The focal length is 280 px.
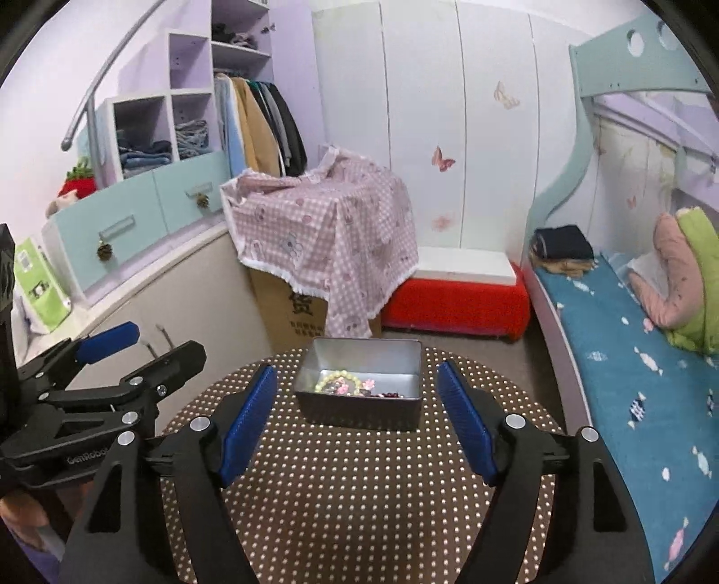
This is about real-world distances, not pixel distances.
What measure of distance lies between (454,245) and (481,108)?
792 millimetres

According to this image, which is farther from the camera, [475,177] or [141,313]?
[475,177]

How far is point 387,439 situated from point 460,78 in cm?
151.6

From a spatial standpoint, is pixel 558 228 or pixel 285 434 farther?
pixel 558 228

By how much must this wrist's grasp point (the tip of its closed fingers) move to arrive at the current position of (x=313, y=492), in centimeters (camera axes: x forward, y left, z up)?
(11.6, 4.5, -17.2)

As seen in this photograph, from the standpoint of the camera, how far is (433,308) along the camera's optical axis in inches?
52.65

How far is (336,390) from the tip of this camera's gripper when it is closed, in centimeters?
24.5

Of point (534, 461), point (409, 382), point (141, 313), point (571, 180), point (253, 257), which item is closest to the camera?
point (534, 461)

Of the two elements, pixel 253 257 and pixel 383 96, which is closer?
pixel 253 257

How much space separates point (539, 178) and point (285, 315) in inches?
56.82

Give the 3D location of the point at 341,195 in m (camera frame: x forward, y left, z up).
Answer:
(0.826, 0.041, 0.324)

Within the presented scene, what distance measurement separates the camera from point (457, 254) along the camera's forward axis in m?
1.419

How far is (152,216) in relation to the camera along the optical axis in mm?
697

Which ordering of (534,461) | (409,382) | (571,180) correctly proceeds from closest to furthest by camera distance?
(534,461) → (409,382) → (571,180)

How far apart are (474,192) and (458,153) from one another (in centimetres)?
22.3

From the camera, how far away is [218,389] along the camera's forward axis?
1.242 feet

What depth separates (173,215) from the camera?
78.2 centimetres

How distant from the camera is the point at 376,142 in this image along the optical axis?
1.300m

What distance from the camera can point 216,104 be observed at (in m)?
0.830

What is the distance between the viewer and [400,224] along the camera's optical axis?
49.06 inches

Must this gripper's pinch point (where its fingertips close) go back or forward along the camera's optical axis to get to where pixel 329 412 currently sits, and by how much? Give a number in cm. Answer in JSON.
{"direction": "forward", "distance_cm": 17.3}

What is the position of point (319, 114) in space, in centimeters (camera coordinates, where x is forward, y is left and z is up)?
(123.2, 18.6, 98.0)

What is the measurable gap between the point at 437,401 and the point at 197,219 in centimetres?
98.7

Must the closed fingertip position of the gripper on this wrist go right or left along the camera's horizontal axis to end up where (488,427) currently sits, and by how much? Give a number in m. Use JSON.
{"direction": "right", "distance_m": 0.040}

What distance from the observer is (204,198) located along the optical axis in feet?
2.874

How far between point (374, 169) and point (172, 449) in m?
1.295

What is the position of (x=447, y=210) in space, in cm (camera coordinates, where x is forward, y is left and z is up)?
(139.9, -50.6, 47.9)
